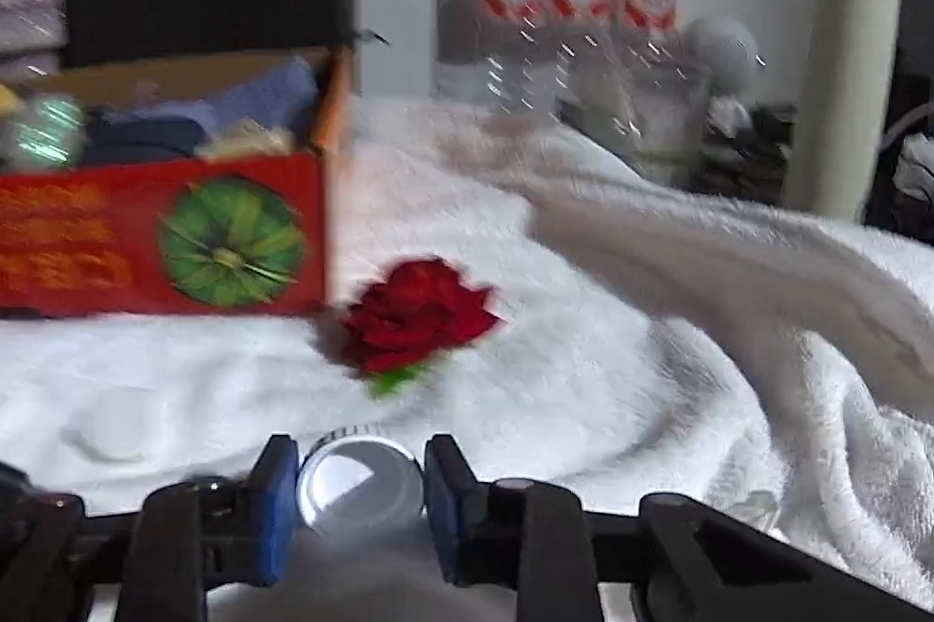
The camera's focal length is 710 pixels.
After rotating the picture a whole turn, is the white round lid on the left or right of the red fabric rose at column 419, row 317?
left
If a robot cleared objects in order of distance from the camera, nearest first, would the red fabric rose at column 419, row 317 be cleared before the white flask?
yes
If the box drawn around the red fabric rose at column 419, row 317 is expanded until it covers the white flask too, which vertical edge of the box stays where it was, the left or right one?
left
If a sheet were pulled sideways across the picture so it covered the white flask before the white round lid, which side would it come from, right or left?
right
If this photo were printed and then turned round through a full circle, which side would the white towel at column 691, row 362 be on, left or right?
right
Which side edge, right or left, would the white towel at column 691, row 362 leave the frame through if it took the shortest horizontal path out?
right
